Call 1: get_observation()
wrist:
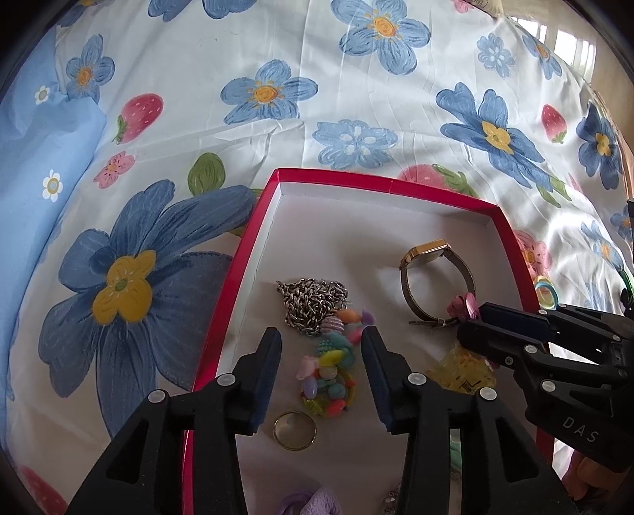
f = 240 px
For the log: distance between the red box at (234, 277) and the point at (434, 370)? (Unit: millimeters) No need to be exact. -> Approx. 129 millimeters
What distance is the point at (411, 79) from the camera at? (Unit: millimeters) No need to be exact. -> Approx. 298 millimeters
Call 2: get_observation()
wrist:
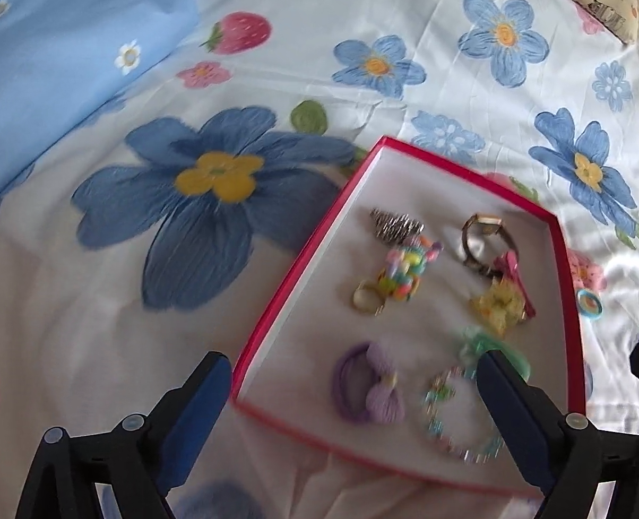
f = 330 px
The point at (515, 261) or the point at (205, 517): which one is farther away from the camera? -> The point at (515, 261)
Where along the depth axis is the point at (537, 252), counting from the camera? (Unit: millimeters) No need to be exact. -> Approx. 274 millimeters
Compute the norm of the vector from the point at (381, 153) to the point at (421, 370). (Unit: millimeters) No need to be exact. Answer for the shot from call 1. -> Approx. 253 millimeters
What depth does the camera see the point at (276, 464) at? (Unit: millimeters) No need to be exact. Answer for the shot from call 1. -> Approx. 97 millimeters
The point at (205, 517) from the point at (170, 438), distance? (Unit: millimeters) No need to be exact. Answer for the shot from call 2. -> Approx. 107 millimeters
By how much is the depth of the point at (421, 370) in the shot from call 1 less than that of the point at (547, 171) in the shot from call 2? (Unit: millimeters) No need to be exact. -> 275 millimeters
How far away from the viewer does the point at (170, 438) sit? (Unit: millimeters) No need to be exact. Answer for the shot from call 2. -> Approx. 66 millimeters
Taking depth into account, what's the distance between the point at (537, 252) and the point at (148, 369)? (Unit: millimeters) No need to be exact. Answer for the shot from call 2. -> Approx. 347 millimeters
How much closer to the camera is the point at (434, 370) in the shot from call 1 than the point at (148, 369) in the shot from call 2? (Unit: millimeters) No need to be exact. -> 52 millimeters
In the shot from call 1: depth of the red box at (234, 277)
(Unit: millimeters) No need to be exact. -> Approx. 135 millimeters
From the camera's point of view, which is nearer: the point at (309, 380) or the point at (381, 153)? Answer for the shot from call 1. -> The point at (309, 380)
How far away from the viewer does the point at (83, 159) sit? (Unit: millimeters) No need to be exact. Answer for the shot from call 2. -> Approx. 274 millimeters
